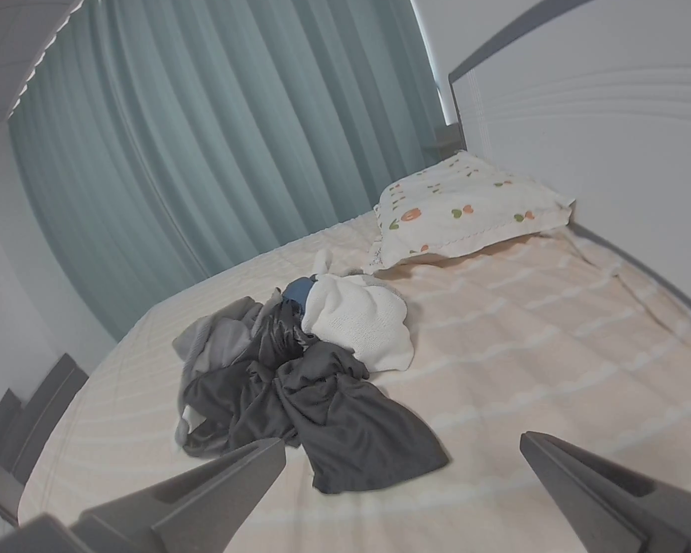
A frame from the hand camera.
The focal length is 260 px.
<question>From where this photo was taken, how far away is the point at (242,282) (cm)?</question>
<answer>99.9 cm</answer>
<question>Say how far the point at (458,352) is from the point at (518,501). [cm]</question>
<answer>19.2 cm</answer>
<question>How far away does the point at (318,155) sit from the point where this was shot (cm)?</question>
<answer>136.4 cm</answer>
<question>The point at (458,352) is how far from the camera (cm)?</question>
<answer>30.1 cm</answer>
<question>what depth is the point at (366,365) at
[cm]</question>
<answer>32.2 cm</answer>
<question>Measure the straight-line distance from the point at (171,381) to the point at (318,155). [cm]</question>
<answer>123.2 cm</answer>
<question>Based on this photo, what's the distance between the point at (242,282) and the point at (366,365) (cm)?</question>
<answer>80.6 cm</answer>
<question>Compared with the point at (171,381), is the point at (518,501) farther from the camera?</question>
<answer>nope</answer>
